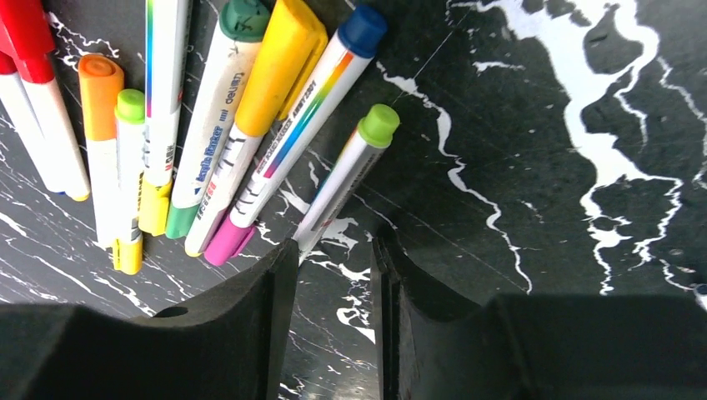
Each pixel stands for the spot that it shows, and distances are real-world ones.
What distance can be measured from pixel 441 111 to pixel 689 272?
0.10 m

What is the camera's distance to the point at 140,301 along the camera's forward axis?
0.925ft

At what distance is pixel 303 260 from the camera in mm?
176

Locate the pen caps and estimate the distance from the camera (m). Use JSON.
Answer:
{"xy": [279, 62], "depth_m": 0.090}

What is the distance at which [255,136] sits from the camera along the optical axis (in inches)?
4.36

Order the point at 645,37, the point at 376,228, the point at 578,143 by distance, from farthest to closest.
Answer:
the point at 376,228
the point at 578,143
the point at 645,37

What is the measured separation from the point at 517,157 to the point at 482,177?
12 mm

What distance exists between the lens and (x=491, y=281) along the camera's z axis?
149 millimetres

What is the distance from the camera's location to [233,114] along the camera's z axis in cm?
11.0

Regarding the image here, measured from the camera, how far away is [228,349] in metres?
0.07

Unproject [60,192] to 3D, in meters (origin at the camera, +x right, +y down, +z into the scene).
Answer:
(-0.147, -0.006, 0.179)

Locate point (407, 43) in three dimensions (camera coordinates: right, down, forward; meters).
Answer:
(0.013, -0.040, 0.090)

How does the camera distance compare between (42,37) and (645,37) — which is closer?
(645,37)

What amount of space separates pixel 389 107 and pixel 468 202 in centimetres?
4.4

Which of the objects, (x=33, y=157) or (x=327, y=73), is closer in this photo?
(x=327, y=73)

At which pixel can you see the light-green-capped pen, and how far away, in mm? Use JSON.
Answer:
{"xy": [338, 187], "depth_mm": 119}

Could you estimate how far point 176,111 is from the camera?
4.64 inches

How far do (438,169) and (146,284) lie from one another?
0.23m

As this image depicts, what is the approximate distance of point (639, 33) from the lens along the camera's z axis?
0.08 m
